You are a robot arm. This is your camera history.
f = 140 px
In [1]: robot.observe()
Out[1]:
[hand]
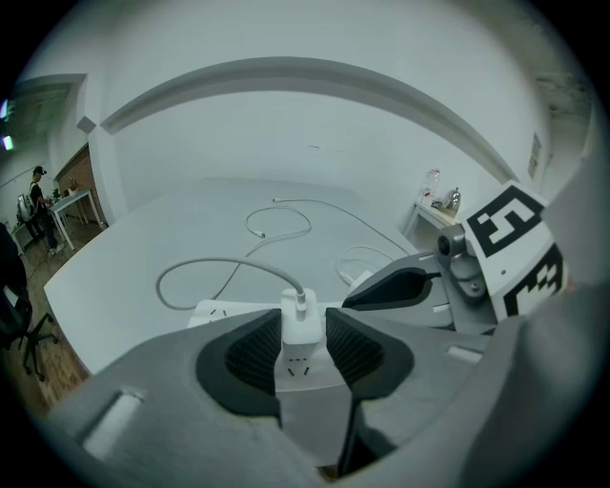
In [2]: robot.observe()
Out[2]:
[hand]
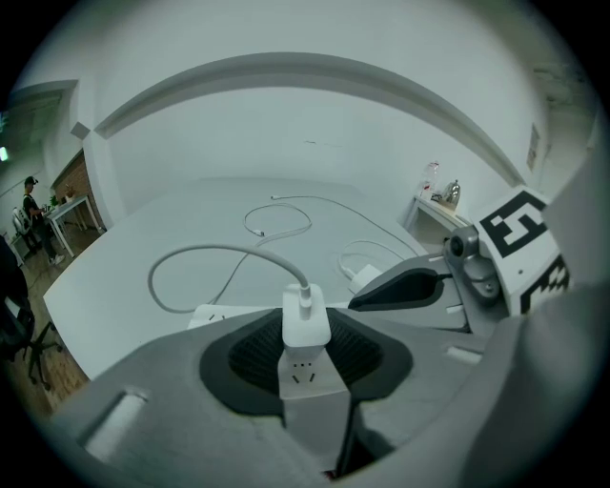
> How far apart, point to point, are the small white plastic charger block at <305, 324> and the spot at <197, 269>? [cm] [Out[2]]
roughly 21.8 centimeters
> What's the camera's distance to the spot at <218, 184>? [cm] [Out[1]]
Roughly 71.2 centimeters.
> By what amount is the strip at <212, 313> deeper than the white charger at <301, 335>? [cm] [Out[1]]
It's 4.5 centimeters farther away.
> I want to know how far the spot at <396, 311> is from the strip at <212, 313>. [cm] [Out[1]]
That's roughly 18.6 centimeters.
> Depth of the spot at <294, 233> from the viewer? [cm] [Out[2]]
Around 33.5 centimeters.
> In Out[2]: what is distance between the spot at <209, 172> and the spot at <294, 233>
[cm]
Roughly 101.8 centimeters in a straight line.
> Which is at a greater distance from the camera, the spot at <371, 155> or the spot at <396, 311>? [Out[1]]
The spot at <371, 155> is further away.
